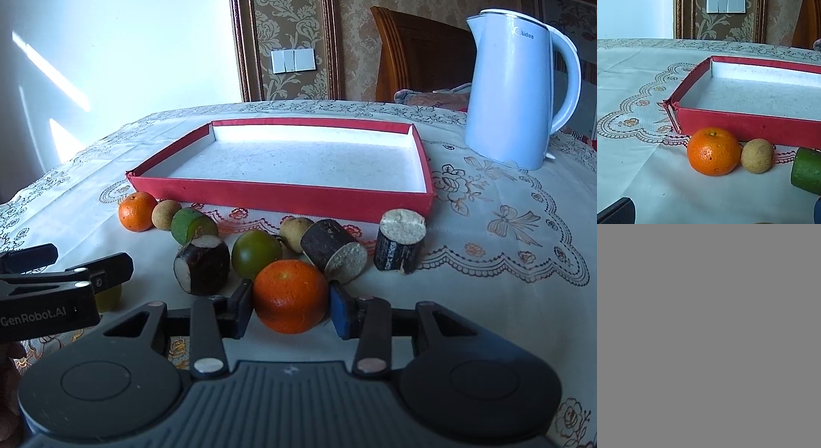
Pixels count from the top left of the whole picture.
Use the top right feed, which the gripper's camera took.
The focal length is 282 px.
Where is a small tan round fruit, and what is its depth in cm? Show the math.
Location: (757, 155)
Endpoints: (755, 173), (759, 138)
Span in the image = √((759 − 755)² + (173 − 138)²) = 35 px
True span ≈ 2.9 cm
Depth = focal length × true span / span in the image = 282 × 2.9 / 35 = 23.4 cm
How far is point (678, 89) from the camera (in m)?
0.304
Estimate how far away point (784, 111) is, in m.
0.341
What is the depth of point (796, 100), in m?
0.371
